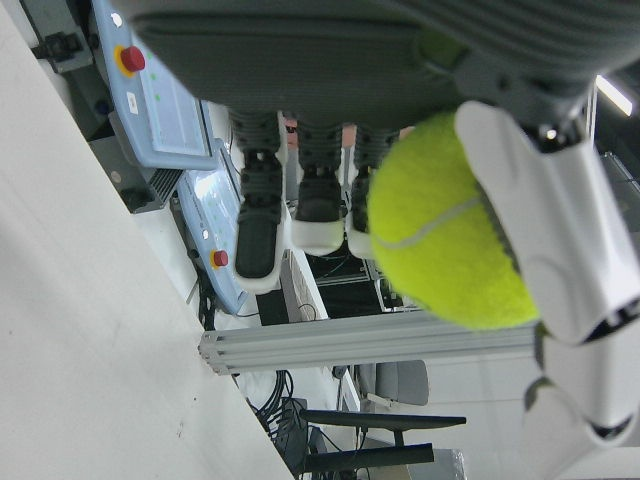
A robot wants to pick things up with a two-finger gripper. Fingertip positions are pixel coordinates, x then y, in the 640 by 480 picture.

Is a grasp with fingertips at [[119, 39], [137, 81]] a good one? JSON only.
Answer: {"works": true}

